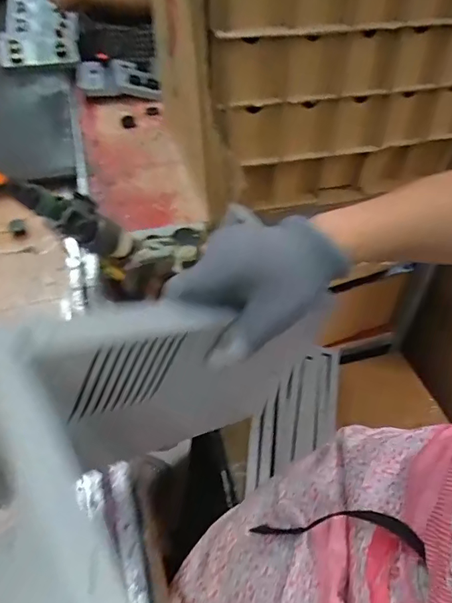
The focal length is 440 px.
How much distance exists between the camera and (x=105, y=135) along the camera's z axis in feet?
2.634

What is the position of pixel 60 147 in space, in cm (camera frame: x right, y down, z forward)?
(-27.4, -25.6, 75.8)

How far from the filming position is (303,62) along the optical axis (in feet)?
1.726

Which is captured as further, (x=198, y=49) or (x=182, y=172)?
(x=182, y=172)

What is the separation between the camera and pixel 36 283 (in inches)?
21.77

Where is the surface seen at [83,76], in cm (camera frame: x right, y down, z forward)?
(-27.7, -44.0, 89.3)

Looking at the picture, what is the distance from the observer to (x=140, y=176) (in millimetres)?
721

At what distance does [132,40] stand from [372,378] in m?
0.907

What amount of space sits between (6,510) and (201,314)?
0.779 ft

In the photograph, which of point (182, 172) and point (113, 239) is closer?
point (113, 239)

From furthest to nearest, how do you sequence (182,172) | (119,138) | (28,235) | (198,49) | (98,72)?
(98,72), (119,138), (182,172), (28,235), (198,49)

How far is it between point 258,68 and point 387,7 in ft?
0.516

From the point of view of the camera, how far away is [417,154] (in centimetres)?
66.6

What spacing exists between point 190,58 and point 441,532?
50.6 cm

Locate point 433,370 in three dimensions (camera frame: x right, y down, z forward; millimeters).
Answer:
(521, 174, 1083)

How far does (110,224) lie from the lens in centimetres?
55.0

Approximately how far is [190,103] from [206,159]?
0.211 ft

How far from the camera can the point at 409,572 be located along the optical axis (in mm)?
335

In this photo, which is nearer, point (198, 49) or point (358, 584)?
point (358, 584)

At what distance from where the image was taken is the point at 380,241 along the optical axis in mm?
340

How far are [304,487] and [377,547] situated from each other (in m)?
0.092

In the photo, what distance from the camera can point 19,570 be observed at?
33.9cm

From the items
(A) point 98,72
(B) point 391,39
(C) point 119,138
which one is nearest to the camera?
(B) point 391,39
